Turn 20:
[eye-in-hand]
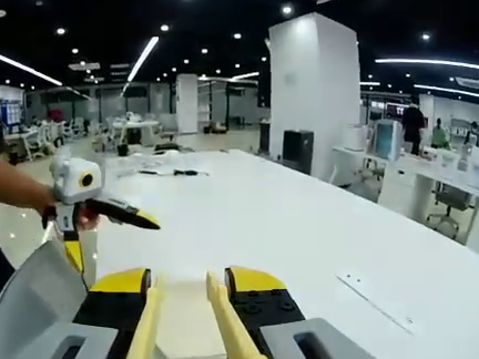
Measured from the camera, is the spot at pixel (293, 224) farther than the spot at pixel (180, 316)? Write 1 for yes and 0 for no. 1
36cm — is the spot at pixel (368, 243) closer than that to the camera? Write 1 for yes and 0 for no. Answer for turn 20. 0
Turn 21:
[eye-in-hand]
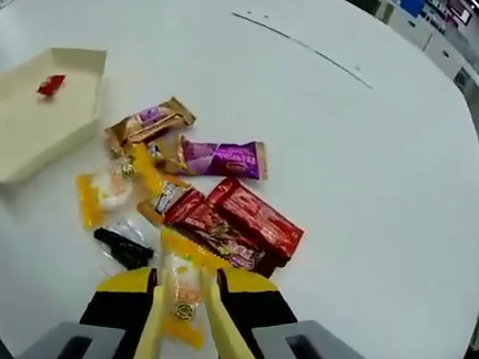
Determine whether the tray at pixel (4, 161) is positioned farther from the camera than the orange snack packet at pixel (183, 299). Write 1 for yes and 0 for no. 1
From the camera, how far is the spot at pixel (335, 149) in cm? 25.1
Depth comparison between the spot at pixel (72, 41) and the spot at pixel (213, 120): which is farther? spot at pixel (72, 41)
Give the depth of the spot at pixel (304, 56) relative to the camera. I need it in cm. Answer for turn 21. 33.6
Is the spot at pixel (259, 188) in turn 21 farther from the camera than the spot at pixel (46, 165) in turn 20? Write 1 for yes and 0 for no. 0
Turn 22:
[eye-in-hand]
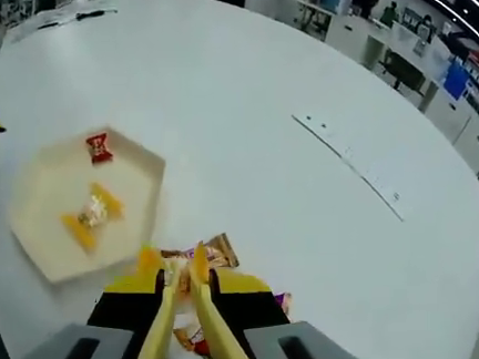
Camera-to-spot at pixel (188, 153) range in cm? 33.5
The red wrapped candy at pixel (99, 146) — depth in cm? 28.1
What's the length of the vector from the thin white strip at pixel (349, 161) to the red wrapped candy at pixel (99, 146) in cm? 41.6
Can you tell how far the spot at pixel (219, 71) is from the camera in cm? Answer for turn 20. 559.7
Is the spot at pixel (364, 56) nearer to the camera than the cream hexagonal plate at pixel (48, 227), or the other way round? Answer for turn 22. cream hexagonal plate at pixel (48, 227)
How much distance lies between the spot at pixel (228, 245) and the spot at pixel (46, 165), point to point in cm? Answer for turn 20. 515.2
